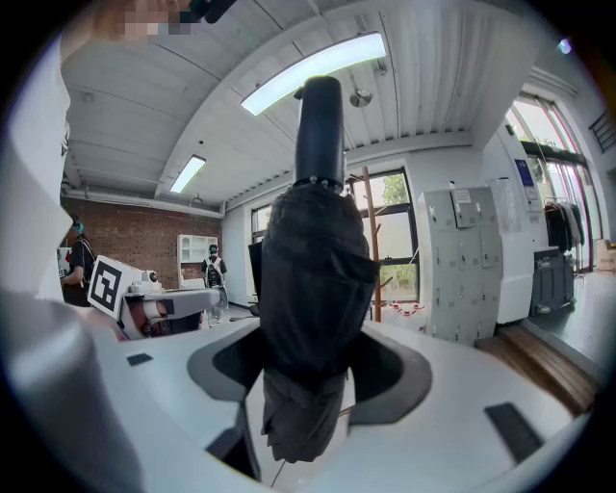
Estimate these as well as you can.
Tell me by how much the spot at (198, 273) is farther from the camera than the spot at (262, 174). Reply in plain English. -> Measured from the camera, the spot at (198, 273) sits behind the spot at (262, 174) by 1.6ft.
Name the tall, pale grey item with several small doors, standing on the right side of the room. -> a set of lockers
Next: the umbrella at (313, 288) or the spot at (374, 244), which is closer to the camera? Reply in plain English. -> Measured from the camera, the closer of the umbrella at (313, 288) and the spot at (374, 244) is the umbrella.
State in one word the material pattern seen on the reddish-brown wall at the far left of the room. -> brick
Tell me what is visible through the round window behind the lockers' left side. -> The window to the left of the lockers is rectangular, not round, and greenery is visible through it.
